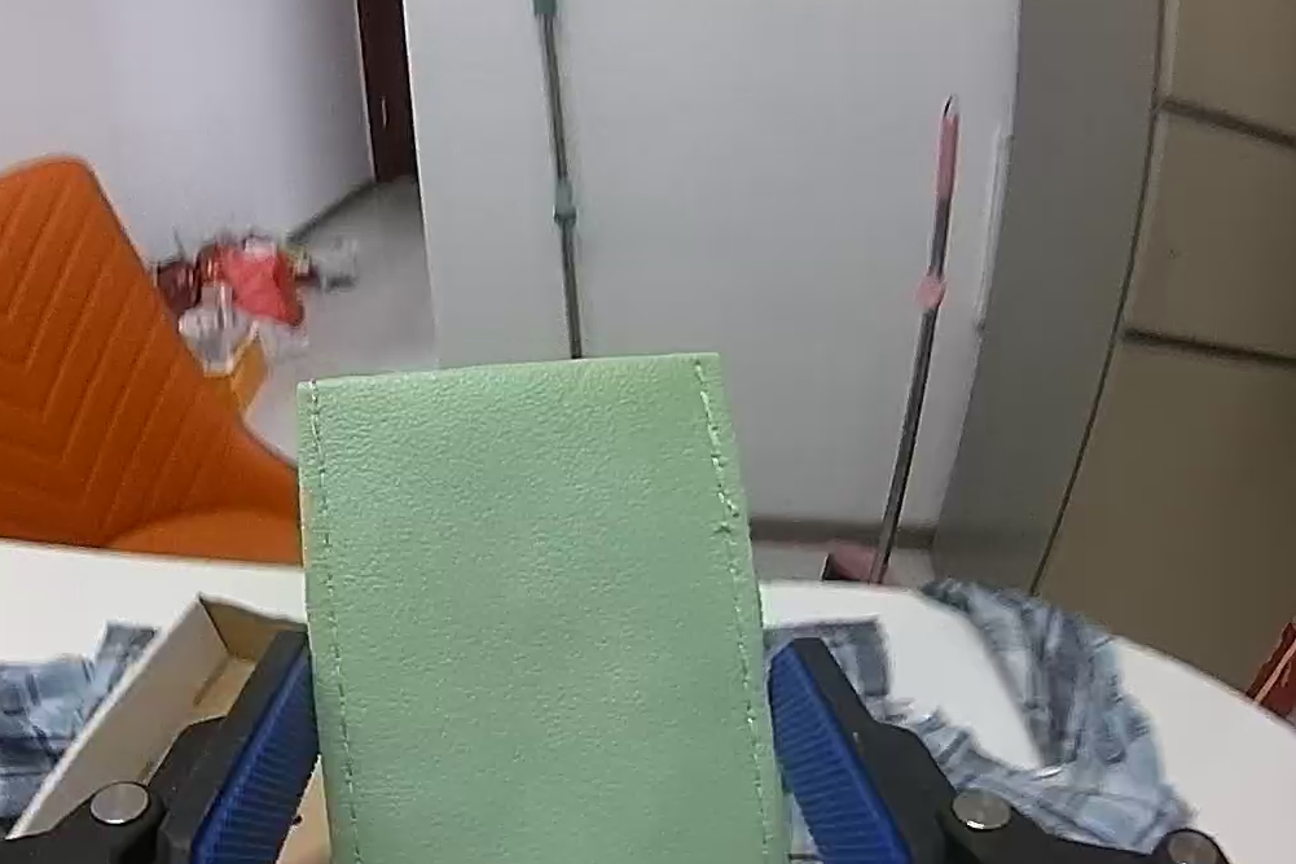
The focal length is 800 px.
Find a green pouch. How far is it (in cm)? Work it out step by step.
Position in the image: (534, 606)
Endpoints: (315, 686), (761, 637)
Apparent size = √((761 − 315)² + (686 − 637)²) = 449 px
Physical size ≈ 6.7 cm
Distance = focal length × physical size / apparent size = 800 × 6.7 / 449 = 11.9 cm
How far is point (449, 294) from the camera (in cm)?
136.4
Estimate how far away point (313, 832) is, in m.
0.258
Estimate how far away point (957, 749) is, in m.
0.283
